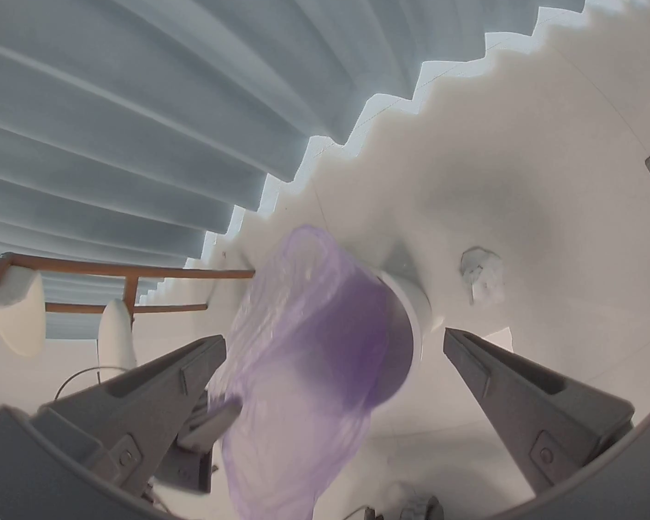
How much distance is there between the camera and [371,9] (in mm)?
289

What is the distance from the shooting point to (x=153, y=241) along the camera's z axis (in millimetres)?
704

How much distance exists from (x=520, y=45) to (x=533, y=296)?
61.4 cm

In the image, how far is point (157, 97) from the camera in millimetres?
351

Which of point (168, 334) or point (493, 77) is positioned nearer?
point (493, 77)

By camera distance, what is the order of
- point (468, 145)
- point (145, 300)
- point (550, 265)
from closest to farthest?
point (550, 265)
point (468, 145)
point (145, 300)

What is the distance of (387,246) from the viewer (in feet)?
1.711

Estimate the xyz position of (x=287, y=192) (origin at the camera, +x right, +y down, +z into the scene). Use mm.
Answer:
(-113, -199, 686)

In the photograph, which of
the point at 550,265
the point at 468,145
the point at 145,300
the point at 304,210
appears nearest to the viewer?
the point at 550,265

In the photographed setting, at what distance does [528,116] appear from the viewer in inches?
13.94

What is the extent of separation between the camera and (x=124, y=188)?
484mm

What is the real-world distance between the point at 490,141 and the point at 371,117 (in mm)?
307

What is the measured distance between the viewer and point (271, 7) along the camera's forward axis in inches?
9.90

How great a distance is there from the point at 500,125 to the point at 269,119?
1.767ft

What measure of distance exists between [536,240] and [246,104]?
667 mm

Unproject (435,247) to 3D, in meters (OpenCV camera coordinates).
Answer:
(0.228, -0.022, 0.465)

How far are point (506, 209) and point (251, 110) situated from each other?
587 mm

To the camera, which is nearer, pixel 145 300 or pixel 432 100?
pixel 432 100

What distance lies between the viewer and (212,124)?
1.436 feet

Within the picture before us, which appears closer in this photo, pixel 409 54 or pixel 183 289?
pixel 409 54

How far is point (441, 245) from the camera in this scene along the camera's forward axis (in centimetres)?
45.8

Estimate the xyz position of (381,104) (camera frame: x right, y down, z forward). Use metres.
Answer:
(0.149, -0.405, 0.537)

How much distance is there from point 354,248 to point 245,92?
1.415ft
